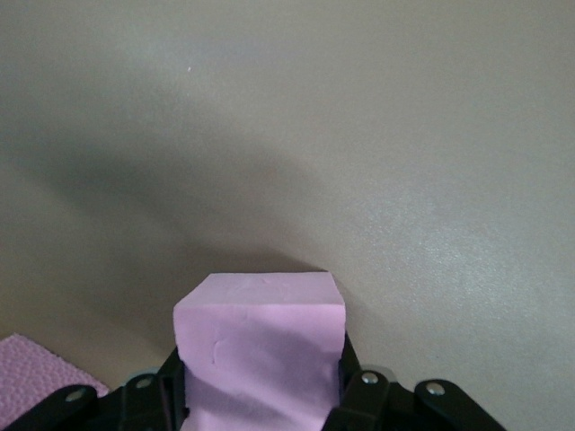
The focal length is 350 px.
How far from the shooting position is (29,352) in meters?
0.182

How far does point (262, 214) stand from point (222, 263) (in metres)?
0.034

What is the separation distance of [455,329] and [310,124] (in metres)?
0.129

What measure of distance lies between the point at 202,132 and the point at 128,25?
6.9cm

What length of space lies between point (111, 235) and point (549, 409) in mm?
245

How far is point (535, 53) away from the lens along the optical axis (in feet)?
0.563

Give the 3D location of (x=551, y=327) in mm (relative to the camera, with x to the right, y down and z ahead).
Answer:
(134, 57, 176)

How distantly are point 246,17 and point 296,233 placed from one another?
0.374 ft

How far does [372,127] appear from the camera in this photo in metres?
0.177

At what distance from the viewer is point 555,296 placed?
0.175 m

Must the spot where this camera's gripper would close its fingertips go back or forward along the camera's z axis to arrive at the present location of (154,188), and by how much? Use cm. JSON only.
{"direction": "forward", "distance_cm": 1.9}

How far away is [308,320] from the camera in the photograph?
0.390 ft

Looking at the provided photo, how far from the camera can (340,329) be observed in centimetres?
11.9

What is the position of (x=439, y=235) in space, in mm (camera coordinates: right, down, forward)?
(77, 10, 177)

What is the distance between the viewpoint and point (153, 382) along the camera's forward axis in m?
0.112

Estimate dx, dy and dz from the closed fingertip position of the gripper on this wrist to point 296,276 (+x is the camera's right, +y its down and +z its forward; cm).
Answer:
(1.4, -3.1, 0.7)

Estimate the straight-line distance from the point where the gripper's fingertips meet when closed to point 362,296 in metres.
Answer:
0.054

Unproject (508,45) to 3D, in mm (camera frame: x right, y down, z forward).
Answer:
(110, -86, 172)

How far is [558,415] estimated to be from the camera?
17.8cm

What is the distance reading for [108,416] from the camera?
103 mm

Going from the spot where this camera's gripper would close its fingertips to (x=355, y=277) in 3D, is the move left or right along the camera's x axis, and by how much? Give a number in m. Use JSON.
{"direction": "right", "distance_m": 0.045}

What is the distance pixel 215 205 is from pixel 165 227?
29 millimetres
